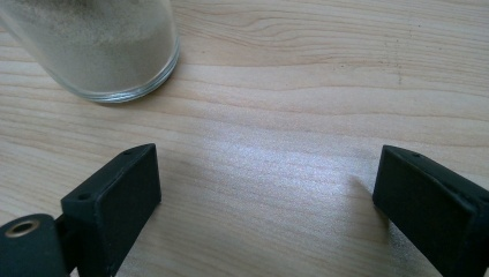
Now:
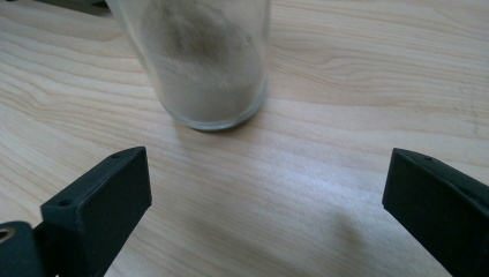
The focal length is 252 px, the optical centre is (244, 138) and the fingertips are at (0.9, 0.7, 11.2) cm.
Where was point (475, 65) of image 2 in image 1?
[398, 19]
